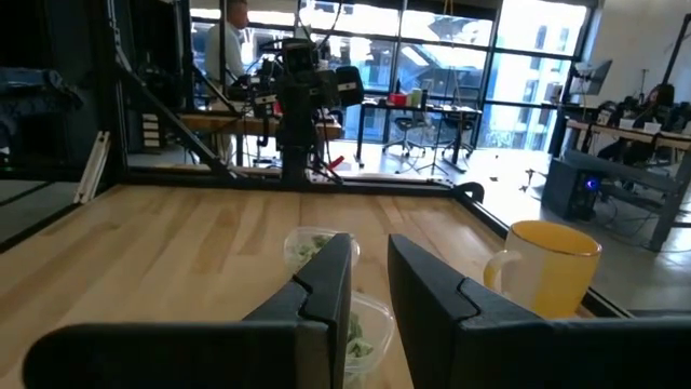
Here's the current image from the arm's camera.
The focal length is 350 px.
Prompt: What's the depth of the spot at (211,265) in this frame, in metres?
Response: I'd say 0.46 m.

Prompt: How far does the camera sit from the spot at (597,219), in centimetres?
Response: That's 322 cm.

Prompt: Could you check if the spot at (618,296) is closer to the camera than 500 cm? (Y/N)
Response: Y.

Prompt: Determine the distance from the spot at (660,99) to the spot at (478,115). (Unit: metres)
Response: About 1.90 m, straight-line.

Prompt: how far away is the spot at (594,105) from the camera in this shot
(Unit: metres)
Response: About 3.73 m.

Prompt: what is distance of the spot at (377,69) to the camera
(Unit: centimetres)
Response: Looks like 470 cm.

